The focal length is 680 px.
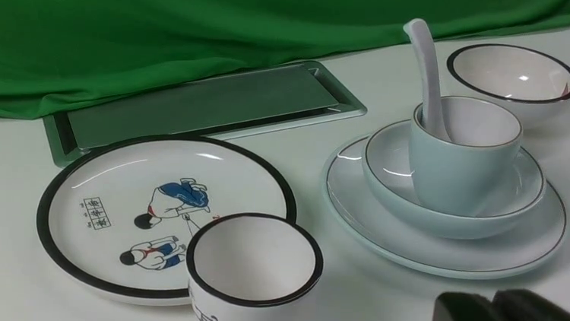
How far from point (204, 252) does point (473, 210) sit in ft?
0.696

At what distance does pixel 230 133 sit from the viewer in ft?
2.059

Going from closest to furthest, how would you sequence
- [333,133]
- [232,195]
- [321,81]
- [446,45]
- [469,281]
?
[469,281], [232,195], [333,133], [321,81], [446,45]

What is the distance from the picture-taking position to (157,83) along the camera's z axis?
676 millimetres

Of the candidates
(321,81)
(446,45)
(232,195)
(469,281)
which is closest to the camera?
(469,281)

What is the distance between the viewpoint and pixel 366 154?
1.718 feet

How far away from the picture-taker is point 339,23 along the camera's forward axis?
2.483 feet

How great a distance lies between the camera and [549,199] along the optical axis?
21.95 inches

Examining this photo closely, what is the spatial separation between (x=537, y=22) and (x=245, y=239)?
60.6cm

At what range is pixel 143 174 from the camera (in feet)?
1.825

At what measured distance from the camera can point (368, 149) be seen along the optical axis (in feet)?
1.743

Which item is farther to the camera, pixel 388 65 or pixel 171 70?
pixel 388 65

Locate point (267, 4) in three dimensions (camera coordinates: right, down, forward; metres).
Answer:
(-0.019, -0.160, 0.709)

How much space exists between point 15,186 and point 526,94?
18.21 inches

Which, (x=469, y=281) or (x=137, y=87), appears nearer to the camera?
(x=469, y=281)

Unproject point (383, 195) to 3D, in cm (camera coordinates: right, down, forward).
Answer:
(7.0, 2.5, 49.7)

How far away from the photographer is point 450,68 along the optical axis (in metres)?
0.645

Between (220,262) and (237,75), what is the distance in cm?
34.5

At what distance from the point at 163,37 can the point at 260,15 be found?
104 millimetres

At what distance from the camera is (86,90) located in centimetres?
64.8

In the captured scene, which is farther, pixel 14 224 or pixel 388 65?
pixel 388 65

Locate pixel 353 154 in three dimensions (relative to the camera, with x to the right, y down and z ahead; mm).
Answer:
(56, -5, 579)

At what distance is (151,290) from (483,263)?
0.233 meters
